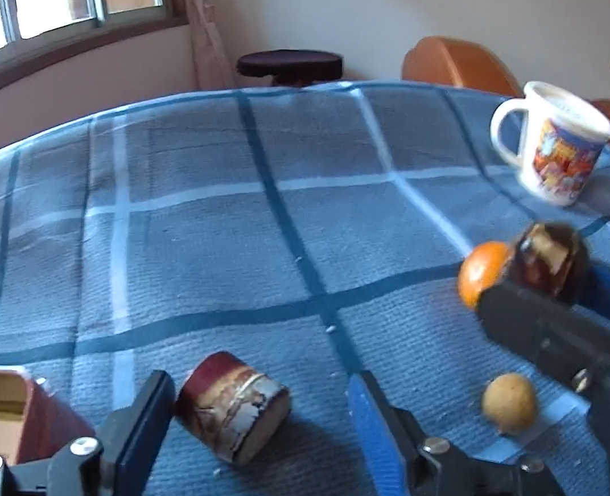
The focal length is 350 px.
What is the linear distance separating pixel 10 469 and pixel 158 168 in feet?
0.72

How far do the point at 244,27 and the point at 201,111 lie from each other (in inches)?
89.38

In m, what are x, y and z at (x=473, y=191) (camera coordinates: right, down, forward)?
(0.146, -0.052, 0.274)

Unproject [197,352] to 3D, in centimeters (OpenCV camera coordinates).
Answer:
(-4.7, 4.6, 14.4)

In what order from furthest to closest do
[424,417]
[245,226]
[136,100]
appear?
[136,100], [245,226], [424,417]

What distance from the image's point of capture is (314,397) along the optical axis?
5.29 inches

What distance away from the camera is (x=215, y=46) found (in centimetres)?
190.2

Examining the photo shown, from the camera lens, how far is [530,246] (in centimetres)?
8.0

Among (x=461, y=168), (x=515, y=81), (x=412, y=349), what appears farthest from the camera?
(x=515, y=81)

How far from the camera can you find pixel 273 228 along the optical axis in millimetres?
217

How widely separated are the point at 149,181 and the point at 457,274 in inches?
8.37

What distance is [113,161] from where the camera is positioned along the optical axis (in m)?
0.23

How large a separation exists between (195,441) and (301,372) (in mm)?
54

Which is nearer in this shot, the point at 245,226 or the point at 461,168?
the point at 245,226

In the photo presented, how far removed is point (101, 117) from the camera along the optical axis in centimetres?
24.6

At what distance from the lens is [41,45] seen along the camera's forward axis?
0.89 metres

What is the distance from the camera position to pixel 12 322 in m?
0.15

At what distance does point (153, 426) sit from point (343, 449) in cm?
7.2

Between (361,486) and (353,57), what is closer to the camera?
(361,486)

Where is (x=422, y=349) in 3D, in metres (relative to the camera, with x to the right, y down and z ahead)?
(0.057, 0.046, 0.154)

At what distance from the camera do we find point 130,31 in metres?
1.32

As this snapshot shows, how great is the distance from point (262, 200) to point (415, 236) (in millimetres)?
104

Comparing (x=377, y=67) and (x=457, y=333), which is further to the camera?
(x=377, y=67)
